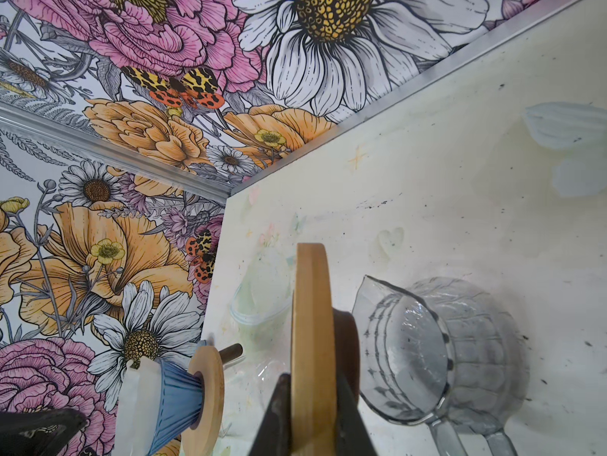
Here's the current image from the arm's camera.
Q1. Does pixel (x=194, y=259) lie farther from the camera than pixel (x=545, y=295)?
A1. yep

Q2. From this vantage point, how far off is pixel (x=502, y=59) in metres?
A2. About 0.244 metres.

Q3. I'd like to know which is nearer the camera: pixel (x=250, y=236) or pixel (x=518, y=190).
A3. Looks like pixel (x=518, y=190).

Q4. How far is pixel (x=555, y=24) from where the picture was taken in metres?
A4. Maybe 0.217 metres.

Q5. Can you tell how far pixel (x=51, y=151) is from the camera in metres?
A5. Somewhere near 0.619 metres.

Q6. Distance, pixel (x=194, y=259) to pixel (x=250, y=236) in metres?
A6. It comes to 0.281 metres.

